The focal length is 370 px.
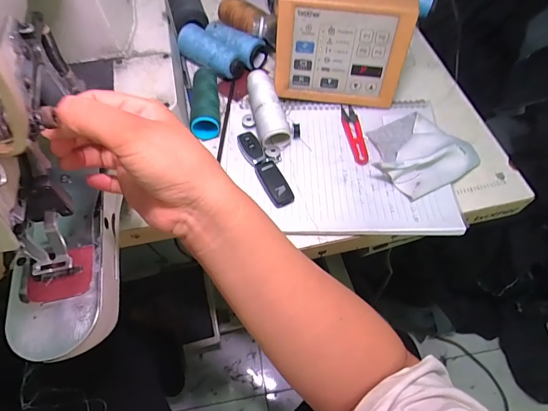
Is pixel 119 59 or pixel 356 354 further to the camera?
pixel 119 59

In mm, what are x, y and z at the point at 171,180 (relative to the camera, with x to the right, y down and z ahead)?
(-64, -16, 229)

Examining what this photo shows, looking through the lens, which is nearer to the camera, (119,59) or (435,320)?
(119,59)

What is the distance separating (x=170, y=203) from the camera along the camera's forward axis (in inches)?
9.50

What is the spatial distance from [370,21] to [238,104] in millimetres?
209

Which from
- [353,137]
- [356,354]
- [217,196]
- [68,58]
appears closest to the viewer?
[217,196]

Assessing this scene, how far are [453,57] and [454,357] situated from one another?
85.7cm

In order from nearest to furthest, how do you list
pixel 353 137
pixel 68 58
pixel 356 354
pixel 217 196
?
pixel 217 196 → pixel 356 354 → pixel 68 58 → pixel 353 137

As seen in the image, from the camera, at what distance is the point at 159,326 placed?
3.053 ft

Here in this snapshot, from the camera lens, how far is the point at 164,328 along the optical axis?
92.9cm

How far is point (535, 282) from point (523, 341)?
8.26 inches

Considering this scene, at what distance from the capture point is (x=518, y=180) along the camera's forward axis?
48.1 cm

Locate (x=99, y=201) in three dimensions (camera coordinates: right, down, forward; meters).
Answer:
(-0.161, -0.003, 0.338)

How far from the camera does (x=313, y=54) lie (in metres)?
0.496

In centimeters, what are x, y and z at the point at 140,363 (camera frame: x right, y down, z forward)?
(-19.1, 22.5, 52.3)

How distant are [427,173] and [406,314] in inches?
27.91

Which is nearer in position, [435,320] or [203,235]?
[203,235]

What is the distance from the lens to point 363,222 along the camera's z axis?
45.2 cm

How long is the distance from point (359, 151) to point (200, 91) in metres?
0.240

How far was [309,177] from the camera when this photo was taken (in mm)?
485

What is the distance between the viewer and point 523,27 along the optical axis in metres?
0.914

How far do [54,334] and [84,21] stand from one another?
0.324 meters

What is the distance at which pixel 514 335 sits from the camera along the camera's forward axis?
107.6 centimetres
